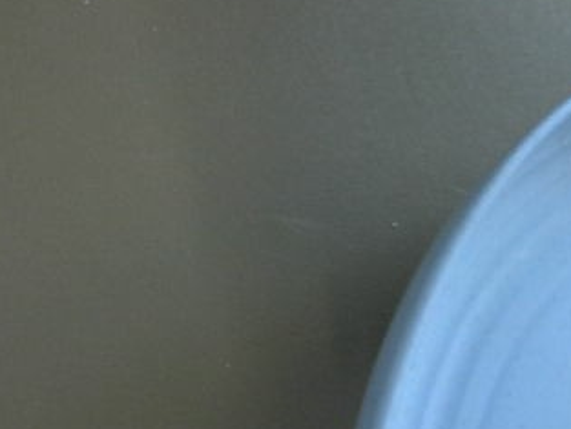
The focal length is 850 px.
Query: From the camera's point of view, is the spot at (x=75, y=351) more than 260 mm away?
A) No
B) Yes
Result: A) No
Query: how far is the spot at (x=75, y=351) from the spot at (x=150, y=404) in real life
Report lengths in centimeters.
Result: 2.1 cm
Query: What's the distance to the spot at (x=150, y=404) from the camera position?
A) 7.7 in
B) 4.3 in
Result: A) 7.7 in
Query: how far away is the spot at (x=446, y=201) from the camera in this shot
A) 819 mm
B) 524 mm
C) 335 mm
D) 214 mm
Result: D) 214 mm
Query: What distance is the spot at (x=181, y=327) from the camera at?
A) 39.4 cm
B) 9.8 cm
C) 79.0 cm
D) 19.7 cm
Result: D) 19.7 cm
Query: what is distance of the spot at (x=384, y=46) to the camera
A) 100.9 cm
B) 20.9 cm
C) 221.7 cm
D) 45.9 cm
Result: B) 20.9 cm
